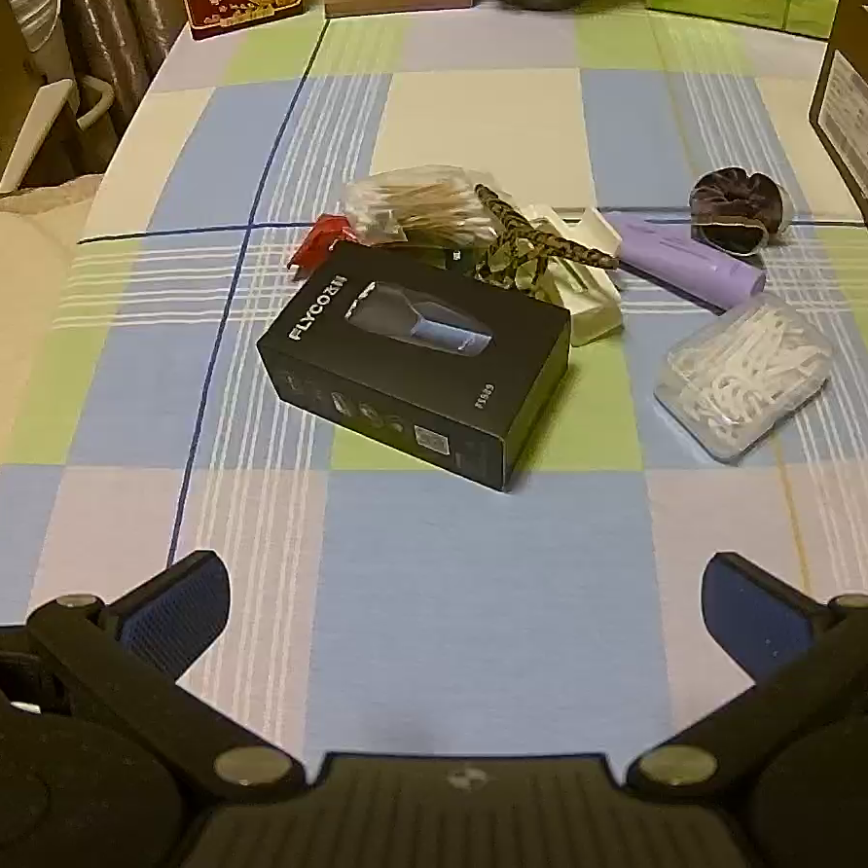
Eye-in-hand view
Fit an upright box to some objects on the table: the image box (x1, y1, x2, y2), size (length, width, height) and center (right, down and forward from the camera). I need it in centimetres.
1. black shaver box: [258, 241, 570, 489], [12.8, 8.2, 4.3], [-0.6, -3.2, 33.9] cm

